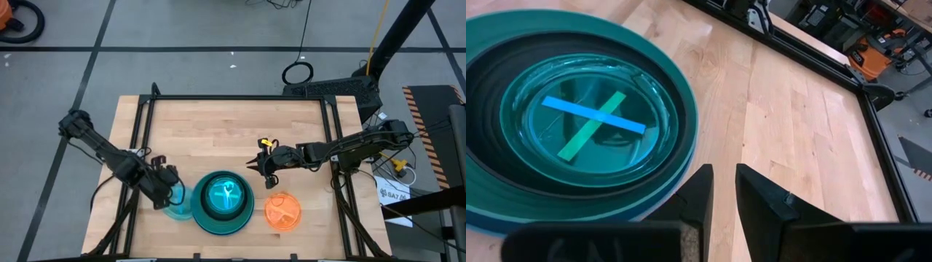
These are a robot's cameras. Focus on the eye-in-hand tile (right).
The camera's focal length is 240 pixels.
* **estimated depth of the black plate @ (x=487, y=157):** 17.0 cm.
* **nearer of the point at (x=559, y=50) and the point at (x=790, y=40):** The point at (x=559, y=50).
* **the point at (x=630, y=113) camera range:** 25.6 cm.
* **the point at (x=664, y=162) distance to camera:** 23.1 cm.
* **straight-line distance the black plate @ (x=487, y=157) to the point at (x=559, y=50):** 13.1 cm.
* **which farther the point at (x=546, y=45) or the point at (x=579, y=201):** The point at (x=546, y=45).
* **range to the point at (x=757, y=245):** 7.7 cm.
